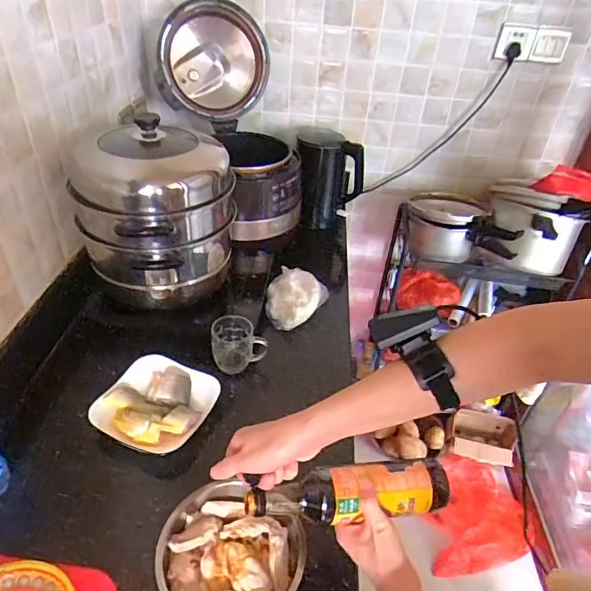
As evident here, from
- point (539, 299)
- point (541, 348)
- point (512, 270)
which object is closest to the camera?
point (541, 348)

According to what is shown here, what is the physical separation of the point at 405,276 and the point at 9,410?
1.083 metres

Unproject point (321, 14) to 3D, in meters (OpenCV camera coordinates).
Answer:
(0.067, -0.724, 1.166)

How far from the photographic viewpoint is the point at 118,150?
0.785 meters

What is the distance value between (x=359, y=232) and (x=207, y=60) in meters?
0.709

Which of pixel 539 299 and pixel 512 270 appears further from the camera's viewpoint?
pixel 539 299

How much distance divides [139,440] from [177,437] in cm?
5.9

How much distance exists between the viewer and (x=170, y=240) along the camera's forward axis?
775mm

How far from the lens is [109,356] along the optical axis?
2.863 ft

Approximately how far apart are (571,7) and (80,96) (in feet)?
3.870

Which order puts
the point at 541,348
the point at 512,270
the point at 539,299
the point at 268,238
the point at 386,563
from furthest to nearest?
the point at 539,299 > the point at 512,270 > the point at 268,238 > the point at 386,563 > the point at 541,348

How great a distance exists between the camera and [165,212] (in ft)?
2.461

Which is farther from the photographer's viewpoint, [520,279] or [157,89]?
[520,279]

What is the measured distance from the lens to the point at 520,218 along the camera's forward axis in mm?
1183

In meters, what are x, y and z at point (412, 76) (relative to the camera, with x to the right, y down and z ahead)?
(0.315, -0.588, 1.219)

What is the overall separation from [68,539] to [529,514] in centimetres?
137.7

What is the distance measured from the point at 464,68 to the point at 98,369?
3.820 ft

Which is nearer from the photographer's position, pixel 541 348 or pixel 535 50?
pixel 541 348

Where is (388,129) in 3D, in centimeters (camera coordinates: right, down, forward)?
(27.0, -48.2, 132.1)

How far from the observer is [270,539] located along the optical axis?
0.578 meters

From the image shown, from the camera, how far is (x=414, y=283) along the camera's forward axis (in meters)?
1.426

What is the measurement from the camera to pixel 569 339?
0.410 metres

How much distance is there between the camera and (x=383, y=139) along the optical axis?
52.42 inches
